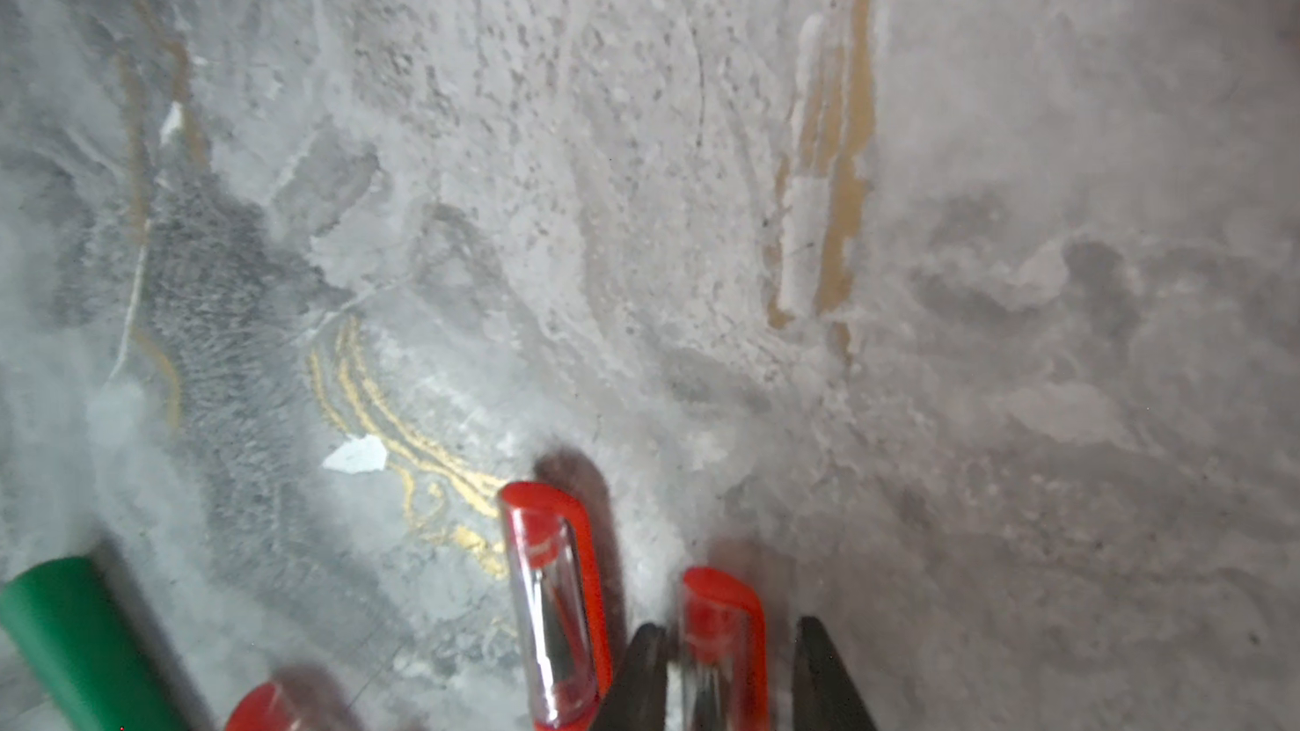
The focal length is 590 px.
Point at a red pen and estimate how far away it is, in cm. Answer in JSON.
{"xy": [548, 527], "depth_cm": 9.3}
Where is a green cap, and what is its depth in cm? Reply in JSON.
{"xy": [55, 607], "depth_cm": 10.7}
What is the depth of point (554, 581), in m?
0.094
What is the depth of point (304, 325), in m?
0.102
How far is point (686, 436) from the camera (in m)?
0.094
